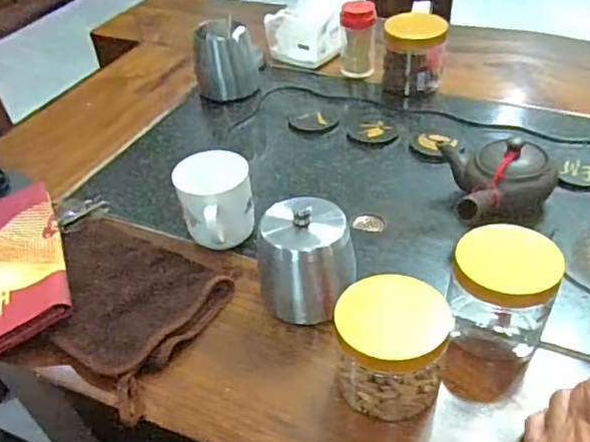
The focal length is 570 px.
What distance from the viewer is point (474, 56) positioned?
2.872 feet

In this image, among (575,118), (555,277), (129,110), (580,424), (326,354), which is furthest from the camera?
(129,110)

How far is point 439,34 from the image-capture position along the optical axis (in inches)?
31.38

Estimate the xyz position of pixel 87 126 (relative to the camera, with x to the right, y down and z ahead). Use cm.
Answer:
(-28.1, -11.9, 82.5)

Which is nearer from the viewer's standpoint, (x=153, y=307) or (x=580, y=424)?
(x=580, y=424)

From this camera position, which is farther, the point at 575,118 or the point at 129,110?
the point at 129,110

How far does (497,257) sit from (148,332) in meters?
0.298

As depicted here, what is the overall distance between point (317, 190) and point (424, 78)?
9.57 inches

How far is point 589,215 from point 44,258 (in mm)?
548

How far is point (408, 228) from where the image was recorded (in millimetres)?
624

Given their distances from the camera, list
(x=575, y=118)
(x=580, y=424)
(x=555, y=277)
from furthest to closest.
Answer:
(x=575, y=118) → (x=555, y=277) → (x=580, y=424)

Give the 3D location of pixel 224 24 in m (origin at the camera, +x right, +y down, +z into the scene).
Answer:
(-0.092, -0.256, 0.837)

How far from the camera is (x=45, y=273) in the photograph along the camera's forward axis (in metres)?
0.540

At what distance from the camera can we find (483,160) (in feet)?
2.037

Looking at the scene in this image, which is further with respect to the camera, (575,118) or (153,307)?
(575,118)

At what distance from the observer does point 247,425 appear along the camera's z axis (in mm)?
428

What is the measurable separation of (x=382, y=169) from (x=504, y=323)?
278 mm

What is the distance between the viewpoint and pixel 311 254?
0.486 meters

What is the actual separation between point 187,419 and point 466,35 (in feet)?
2.433

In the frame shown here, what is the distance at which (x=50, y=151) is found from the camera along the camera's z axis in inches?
30.69

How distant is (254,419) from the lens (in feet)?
1.421

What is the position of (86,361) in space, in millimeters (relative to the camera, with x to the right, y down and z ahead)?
(-173, 120, 470)

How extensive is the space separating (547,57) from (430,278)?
486mm
